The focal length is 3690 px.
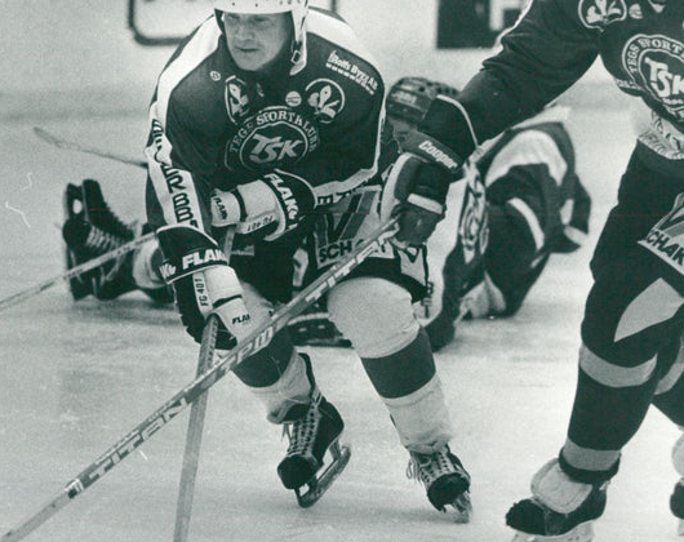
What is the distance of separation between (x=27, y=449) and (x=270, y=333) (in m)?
0.34

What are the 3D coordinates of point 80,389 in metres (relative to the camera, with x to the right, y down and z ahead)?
(-0.33, 0.15, 4.66)

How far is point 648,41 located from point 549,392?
0.92 m

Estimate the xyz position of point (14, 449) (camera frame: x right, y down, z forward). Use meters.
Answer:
(-0.41, 0.22, 4.63)

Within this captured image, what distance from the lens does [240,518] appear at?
454 centimetres

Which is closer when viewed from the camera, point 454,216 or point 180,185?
point 180,185

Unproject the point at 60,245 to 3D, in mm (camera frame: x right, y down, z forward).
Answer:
(-373, -33, 4879)

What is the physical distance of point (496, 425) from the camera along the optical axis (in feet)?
15.8

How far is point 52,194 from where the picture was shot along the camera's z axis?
468 cm

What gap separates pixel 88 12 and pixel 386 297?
844 millimetres

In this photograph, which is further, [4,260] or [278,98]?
[4,260]

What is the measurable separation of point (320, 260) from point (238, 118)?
43 cm

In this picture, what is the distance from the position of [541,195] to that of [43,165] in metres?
0.87

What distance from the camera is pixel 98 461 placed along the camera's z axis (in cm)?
454

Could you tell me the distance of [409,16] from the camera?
550 cm

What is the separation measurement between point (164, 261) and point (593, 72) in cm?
68

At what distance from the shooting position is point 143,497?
4612mm

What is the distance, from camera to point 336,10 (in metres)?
5.14

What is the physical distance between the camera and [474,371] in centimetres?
496

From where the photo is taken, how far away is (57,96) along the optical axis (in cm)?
520

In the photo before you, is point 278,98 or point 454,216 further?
point 454,216
